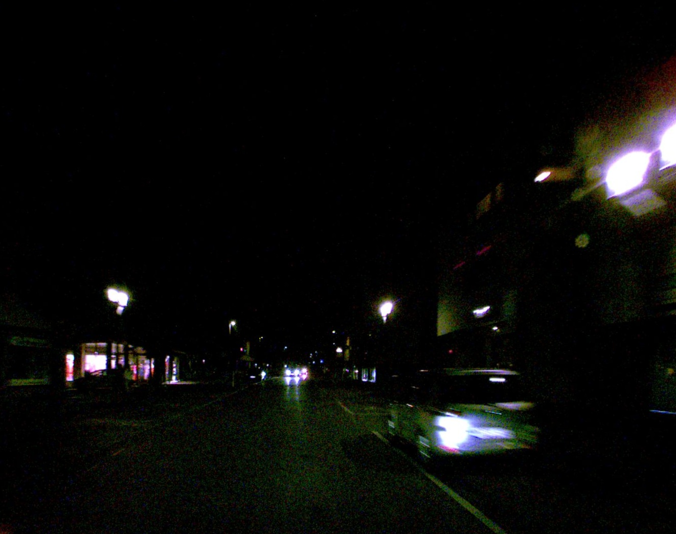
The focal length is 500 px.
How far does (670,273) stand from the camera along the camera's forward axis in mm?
10347

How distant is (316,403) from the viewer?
68.5ft

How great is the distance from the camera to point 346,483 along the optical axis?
241 inches

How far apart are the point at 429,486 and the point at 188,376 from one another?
170 feet

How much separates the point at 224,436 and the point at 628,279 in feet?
31.5

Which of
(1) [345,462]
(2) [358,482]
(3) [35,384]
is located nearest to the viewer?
(2) [358,482]

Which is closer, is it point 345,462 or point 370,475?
point 370,475

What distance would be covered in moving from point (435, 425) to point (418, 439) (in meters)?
0.77

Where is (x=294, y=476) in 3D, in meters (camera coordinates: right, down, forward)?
(-0.60, 2.87, 6.46)

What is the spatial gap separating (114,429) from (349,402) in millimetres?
12025

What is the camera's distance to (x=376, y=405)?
19.9 meters

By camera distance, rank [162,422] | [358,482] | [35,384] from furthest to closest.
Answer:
[35,384] > [162,422] > [358,482]

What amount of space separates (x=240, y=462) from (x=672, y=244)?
9.26 m

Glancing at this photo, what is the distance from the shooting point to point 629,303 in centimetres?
1166

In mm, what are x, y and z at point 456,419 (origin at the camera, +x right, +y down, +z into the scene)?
(1672, 2158, 7003)

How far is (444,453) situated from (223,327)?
6165cm

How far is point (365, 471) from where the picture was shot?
700 centimetres

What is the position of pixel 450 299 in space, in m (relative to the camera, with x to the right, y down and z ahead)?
(5.22, 1.71, 24.28)

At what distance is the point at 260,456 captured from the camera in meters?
8.11

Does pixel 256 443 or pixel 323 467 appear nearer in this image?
pixel 323 467

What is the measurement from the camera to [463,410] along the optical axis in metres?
7.01

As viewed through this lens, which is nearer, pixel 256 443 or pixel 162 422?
pixel 256 443

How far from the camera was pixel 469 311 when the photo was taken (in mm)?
21247
